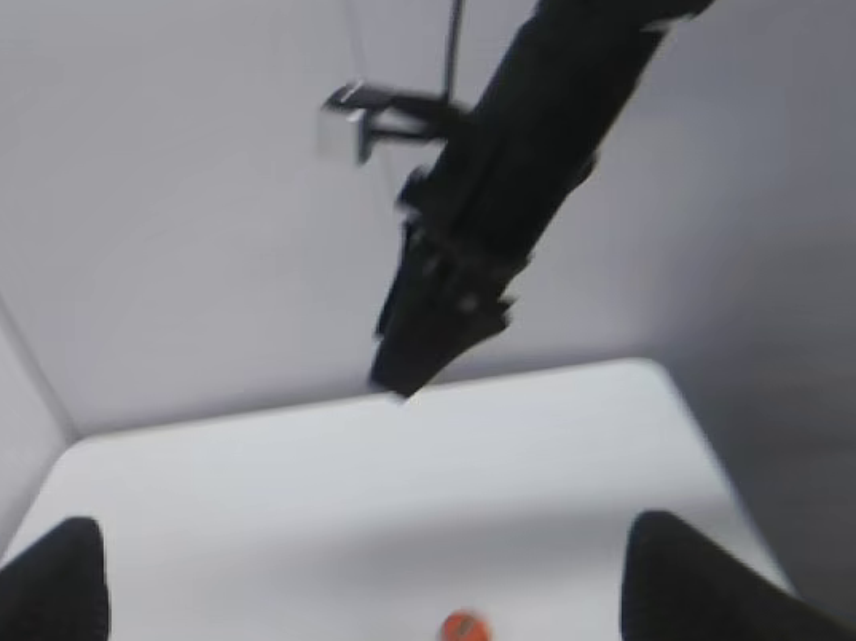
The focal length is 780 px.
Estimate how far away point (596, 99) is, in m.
0.329
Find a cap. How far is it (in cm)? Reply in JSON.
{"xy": [466, 632], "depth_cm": 48.9}
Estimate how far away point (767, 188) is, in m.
0.603
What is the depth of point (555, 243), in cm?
64.6
